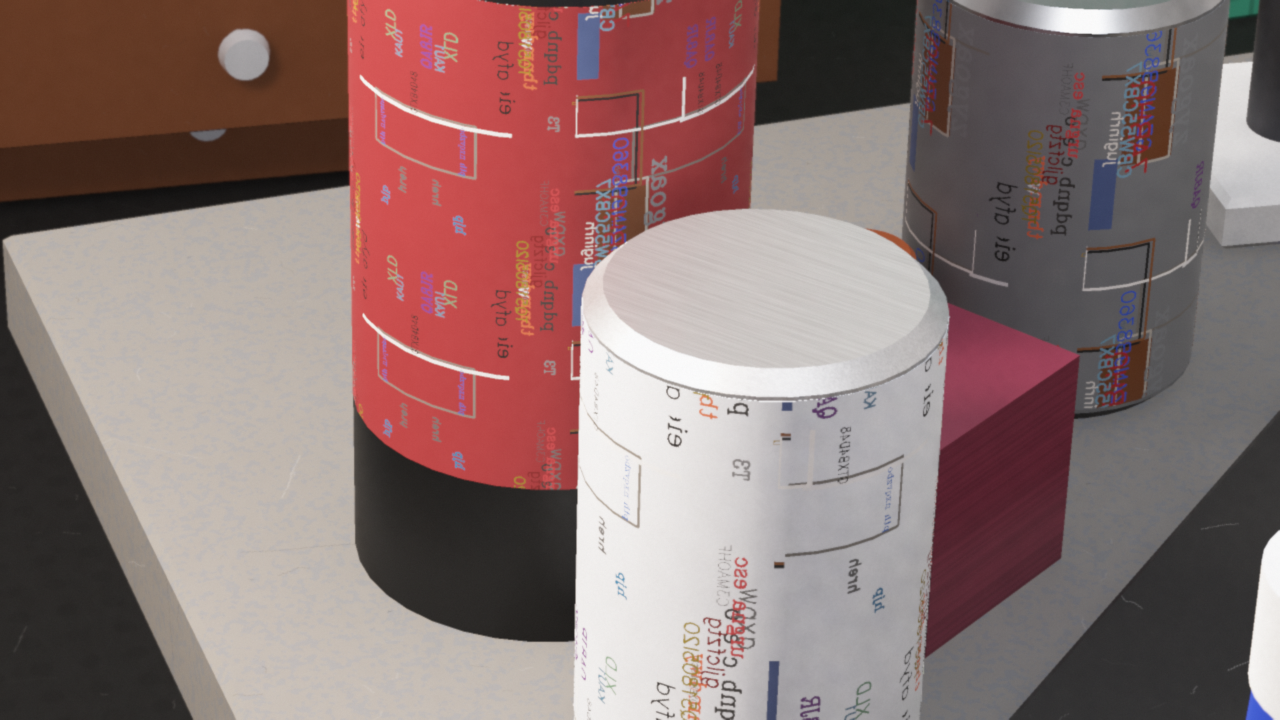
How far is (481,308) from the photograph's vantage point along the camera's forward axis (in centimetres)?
85.1

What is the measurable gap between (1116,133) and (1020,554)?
0.104 metres

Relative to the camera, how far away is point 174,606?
91.1 centimetres

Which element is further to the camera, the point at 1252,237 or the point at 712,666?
the point at 1252,237

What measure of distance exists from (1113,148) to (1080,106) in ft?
0.046

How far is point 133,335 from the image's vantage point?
1.004 metres

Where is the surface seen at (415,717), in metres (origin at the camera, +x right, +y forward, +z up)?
(-0.048, 0.865, -0.077)

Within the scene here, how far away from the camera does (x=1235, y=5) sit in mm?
2639

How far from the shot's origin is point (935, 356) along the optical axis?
0.798 meters

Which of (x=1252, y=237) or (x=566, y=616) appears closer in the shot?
(x=566, y=616)

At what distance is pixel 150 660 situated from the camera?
1.976m

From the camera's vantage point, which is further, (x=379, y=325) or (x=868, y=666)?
(x=379, y=325)

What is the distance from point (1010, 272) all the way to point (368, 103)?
0.606ft

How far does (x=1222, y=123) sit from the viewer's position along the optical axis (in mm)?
1088

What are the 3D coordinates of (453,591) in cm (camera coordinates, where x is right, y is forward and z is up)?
(-4.1, 89.0, -5.1)

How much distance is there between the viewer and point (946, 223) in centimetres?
96.4

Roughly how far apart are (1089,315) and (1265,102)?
5.63 inches

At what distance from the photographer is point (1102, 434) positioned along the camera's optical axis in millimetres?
975

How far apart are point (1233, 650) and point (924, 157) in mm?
157

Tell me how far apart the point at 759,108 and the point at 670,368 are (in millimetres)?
1744

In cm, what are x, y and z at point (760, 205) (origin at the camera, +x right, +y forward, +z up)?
(3.2, 107.3, 4.1)

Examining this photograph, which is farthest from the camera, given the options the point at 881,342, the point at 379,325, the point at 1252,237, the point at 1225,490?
the point at 1252,237

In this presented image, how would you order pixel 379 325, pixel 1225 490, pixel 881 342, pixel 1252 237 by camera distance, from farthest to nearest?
pixel 1252 237, pixel 1225 490, pixel 379 325, pixel 881 342
